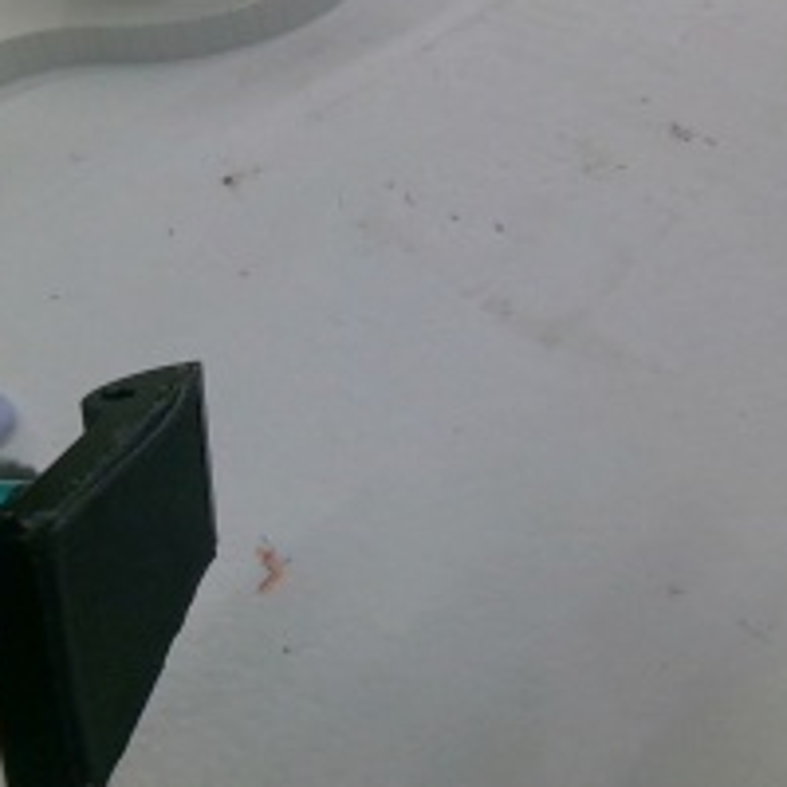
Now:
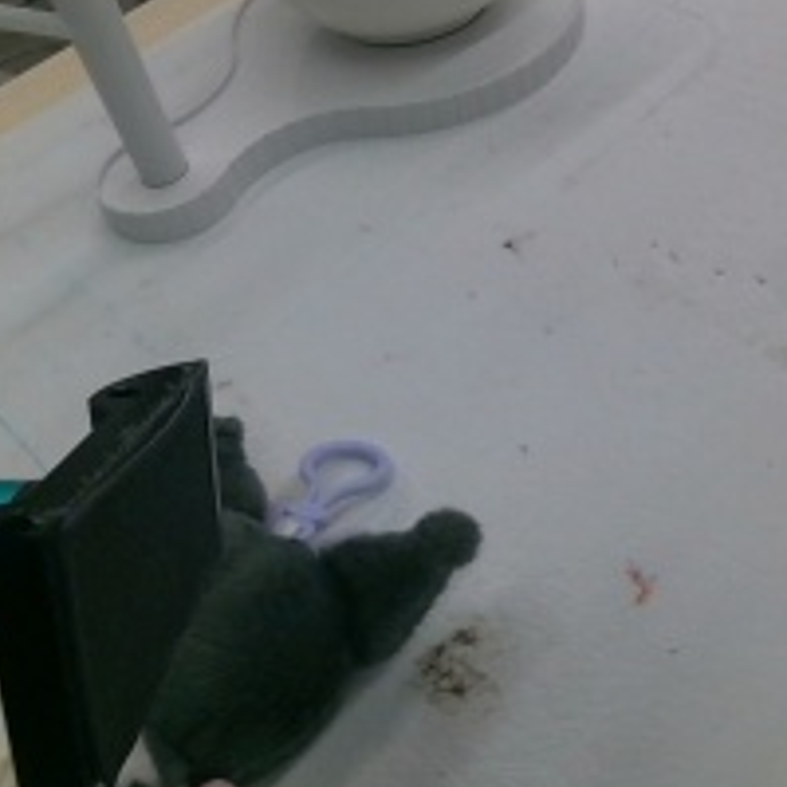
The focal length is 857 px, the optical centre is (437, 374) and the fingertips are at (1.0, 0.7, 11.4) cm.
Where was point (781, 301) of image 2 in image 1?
[515, 250]
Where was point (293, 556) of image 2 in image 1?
out of view
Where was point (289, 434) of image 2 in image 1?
out of view
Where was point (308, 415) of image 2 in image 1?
out of view
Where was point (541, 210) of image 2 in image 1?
[275, 145]
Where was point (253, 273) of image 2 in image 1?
out of view
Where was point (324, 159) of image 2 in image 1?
[52, 83]
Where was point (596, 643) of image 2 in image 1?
[197, 637]
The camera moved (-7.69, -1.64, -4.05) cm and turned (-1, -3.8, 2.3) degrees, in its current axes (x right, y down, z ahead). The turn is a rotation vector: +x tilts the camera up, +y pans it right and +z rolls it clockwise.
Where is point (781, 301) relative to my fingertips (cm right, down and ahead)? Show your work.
In image 1: (515, 250)
Lens distortion: small
Without the rotation = (515, 250) rotated by (1, 3.8, -2.3) degrees = (568, 229)
Shift in x = 568 - 781 = -213 px
Pixels from centre = 568 - 437 = 131 px
Depth = (focal length * move right - pixels from centre * move ahead) / shift = (857 * (-7.69) - 131 * (-4.05)) / (-213) = (-6590.33 - (-530.55)) / (-213) = -6059.78 / (-213) = 28.4 cm
Right of the camera = (x - centre x) * depth / focal length = (781 - 437) * 28.4 / 857 = 11.4 cm
Down from the camera = (y - centre y) * depth / focal length = (301 - 374) * 28.4 / 857 = -2.4 cm
Offset = (right, down, depth) - fingertips = (11.4, -2.4, 28.4) - (1.0, 0.7, 11.4) = (10.4, -3.1, 17.0) cm
Is that point where the fingertips would close? no
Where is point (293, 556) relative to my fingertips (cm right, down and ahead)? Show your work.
In image 1: out of view, so can't triangulate
Estimated depth: about 19.9 cm
Right of the camera = (x - centre x) * depth / focal length = (293 - 437) * 19.9 / 857 = -3.3 cm
Down from the camera = (y - centre y) * depth / focal length = (556 - 374) * 19.9 / 857 = 4.2 cm
Offset = (right, down, depth) - fingertips = (-3.3, 4.2, 19.9) - (1.0, 0.7, 11.4) = (-4.3, 3.5, 8.5) cm
Is that point where the fingertips would close? no
